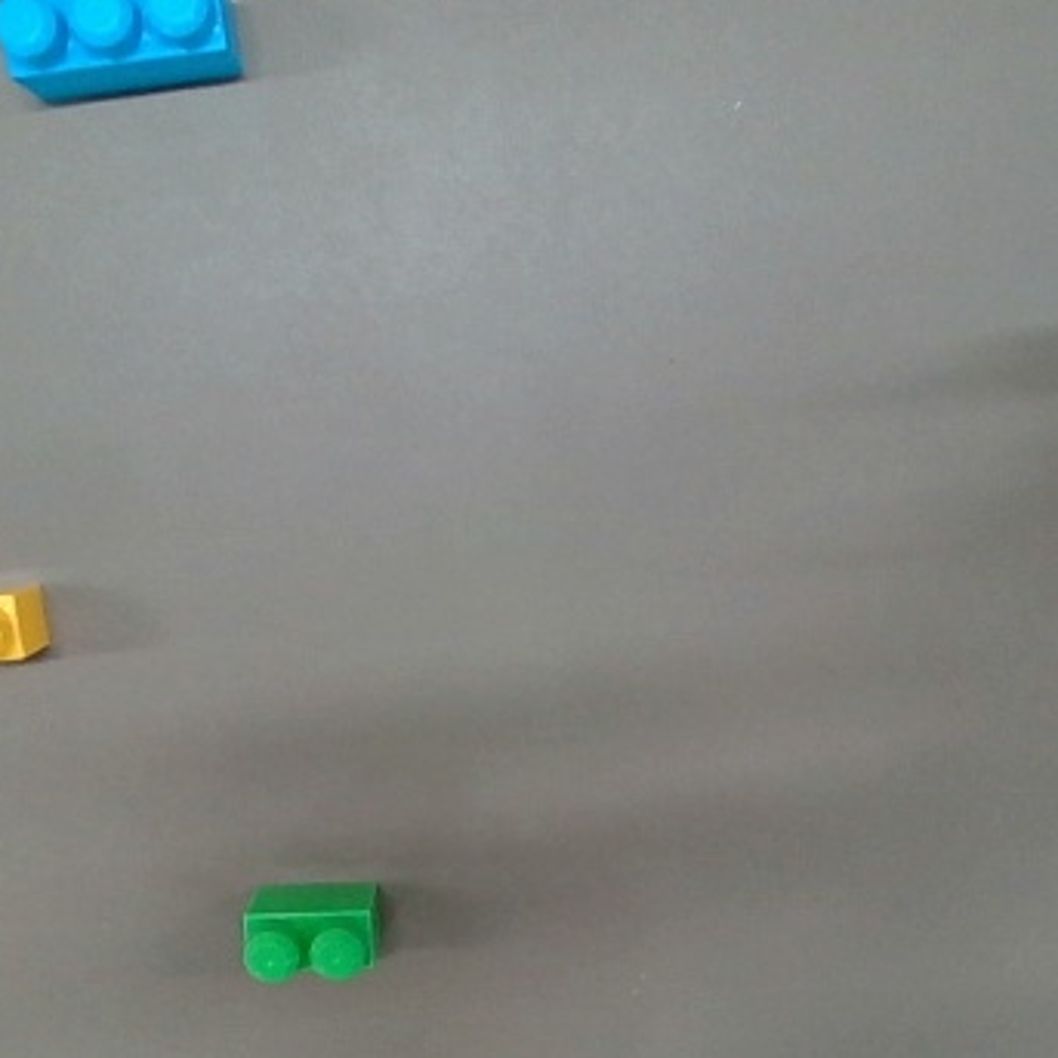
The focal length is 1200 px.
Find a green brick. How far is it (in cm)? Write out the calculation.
Position in the image: (309, 926)
Edges: (245, 933), (380, 933)
Apparent size = 380 - 245 = 135 px
Real size ≈ 6.5 cm
Distance from the camera = focal length * real size / apparent size = 1200 * 6.5 / 135 = 57.8 cm
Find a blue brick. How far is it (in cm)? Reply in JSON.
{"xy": [115, 38], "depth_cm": 49.6}
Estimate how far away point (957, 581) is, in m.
0.59
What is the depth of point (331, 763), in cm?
60.6
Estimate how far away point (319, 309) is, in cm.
56.3
